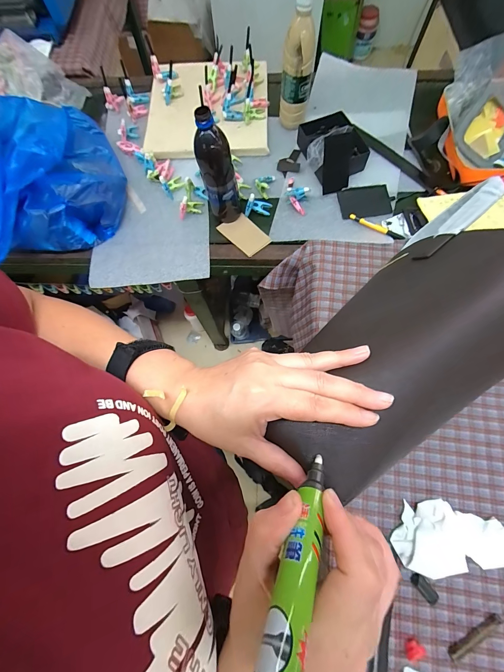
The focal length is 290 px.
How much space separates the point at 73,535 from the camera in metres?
0.141

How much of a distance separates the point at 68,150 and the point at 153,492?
736mm

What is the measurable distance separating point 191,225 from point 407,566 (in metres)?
0.706

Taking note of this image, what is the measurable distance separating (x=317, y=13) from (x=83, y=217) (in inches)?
72.76

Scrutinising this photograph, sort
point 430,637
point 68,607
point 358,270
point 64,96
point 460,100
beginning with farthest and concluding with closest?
point 64,96
point 460,100
point 358,270
point 430,637
point 68,607

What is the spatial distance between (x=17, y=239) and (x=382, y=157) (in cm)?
83.2

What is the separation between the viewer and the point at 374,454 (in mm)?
202

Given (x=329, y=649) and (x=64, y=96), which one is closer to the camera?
(x=329, y=649)

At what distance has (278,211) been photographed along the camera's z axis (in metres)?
0.655

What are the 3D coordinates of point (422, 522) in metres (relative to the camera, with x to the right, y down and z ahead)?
(0.247, 0.269, 0.420)

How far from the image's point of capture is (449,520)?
1.393 feet

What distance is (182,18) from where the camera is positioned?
5.571 ft

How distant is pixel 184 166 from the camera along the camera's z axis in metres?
0.704

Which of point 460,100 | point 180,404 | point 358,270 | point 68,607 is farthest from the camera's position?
point 460,100

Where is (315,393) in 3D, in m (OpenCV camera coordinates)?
(0.043, 0.038, 0.196)

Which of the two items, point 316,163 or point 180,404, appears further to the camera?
point 316,163

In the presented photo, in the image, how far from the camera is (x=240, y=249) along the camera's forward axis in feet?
2.035

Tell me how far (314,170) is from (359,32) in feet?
6.701

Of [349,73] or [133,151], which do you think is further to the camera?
[349,73]

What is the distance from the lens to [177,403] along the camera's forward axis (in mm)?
214

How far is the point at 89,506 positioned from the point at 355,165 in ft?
2.517

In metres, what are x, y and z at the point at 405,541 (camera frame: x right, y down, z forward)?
(0.222, 0.297, 0.421)

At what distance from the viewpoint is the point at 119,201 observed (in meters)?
0.625
